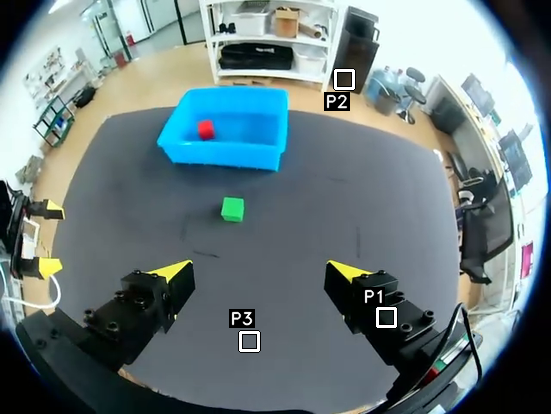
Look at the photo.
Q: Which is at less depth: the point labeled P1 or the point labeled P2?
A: point labeled P1
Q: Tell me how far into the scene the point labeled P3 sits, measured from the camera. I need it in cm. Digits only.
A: 22.2
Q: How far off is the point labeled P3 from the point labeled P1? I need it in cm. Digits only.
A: 25.4
